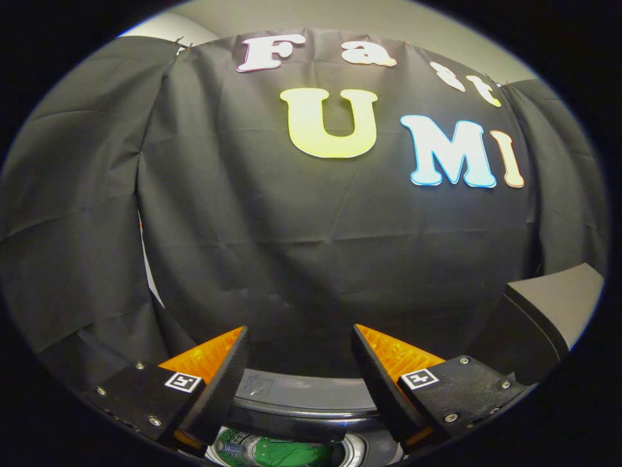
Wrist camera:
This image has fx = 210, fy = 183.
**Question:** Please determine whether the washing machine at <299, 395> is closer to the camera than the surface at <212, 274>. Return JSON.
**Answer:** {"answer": true}

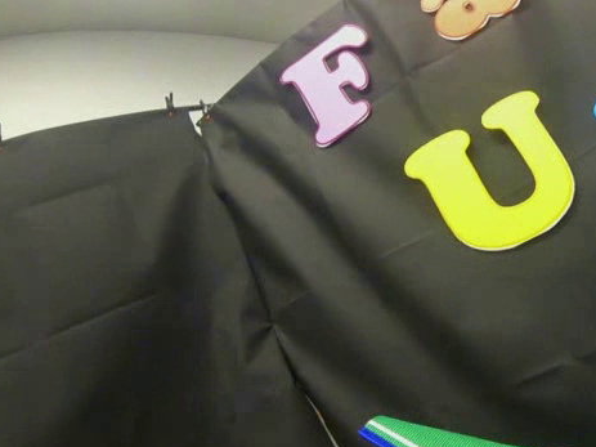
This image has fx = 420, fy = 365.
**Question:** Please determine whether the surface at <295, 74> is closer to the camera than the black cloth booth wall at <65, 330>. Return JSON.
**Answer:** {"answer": false}

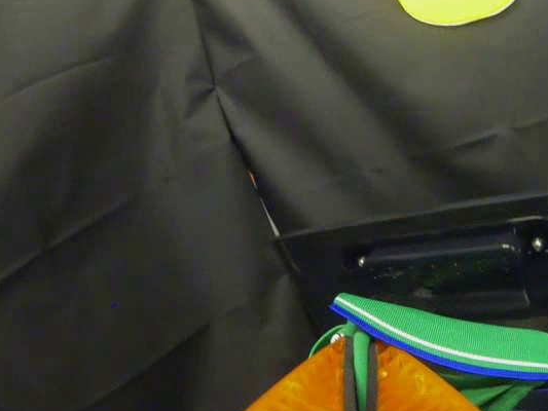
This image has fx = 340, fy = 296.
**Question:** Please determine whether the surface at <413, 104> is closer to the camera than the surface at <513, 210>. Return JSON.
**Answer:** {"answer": false}

